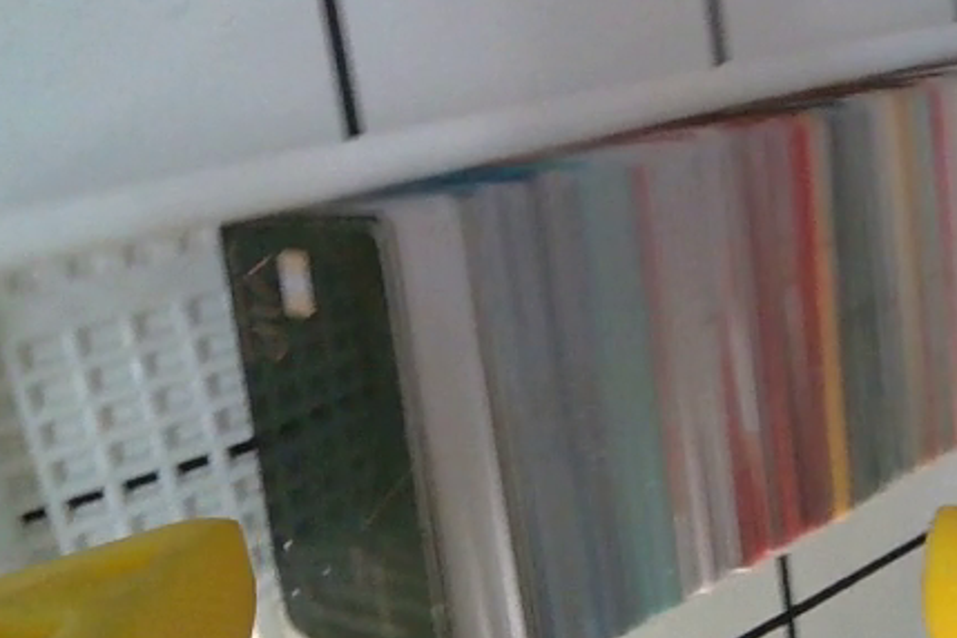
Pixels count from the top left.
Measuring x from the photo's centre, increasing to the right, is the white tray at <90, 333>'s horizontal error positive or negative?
Negative.
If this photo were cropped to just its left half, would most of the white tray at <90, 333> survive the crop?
Yes.
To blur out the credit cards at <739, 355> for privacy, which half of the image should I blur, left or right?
Right.
